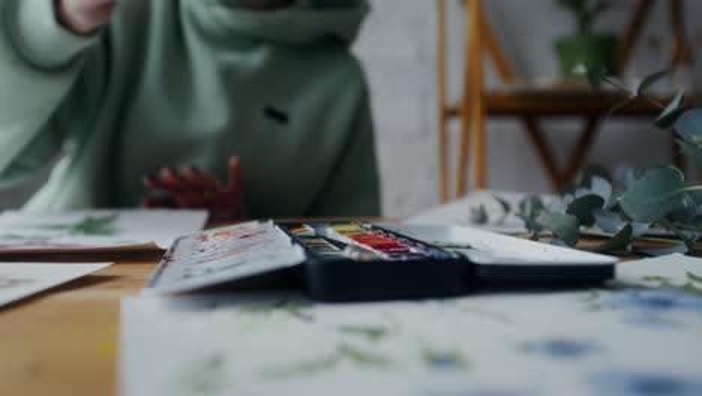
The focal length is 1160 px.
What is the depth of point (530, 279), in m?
0.693
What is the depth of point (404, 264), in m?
0.674
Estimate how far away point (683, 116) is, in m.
0.805
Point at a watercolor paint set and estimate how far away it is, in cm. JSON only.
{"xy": [372, 261], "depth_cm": 67.0}
